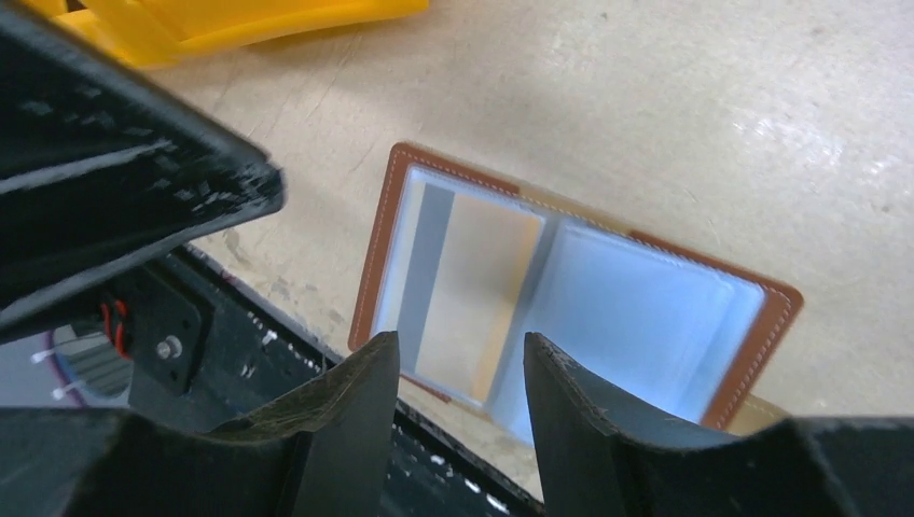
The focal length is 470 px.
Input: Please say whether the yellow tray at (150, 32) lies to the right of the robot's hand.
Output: no
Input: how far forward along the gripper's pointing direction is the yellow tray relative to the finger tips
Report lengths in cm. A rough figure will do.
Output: 11
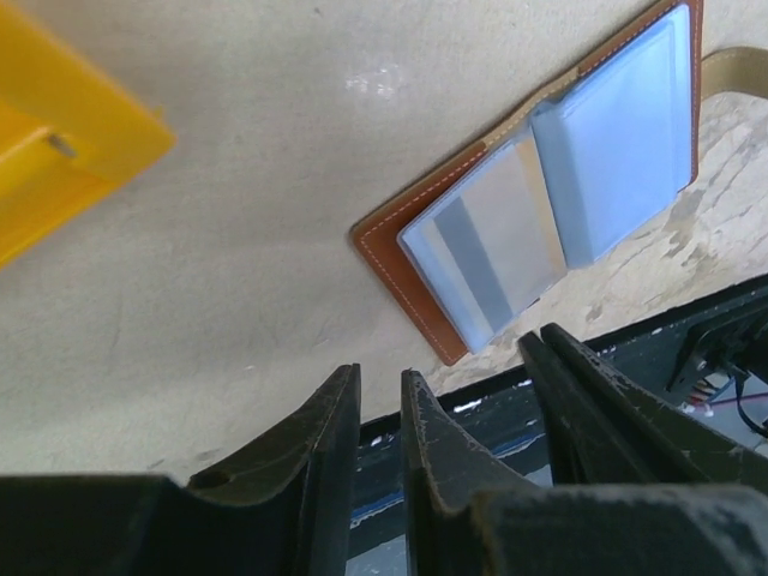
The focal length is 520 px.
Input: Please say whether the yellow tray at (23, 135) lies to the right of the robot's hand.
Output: no
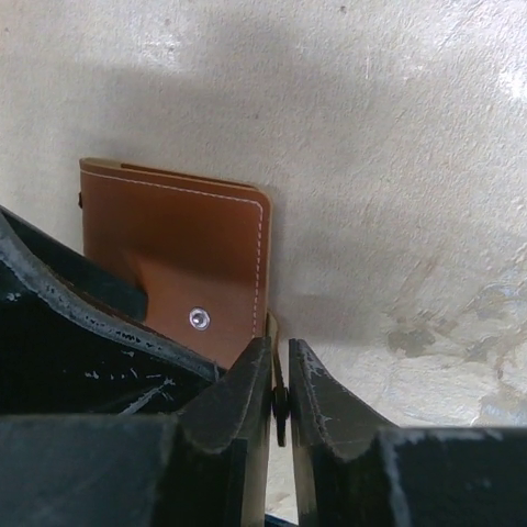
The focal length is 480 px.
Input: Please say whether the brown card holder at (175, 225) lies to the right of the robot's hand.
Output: no
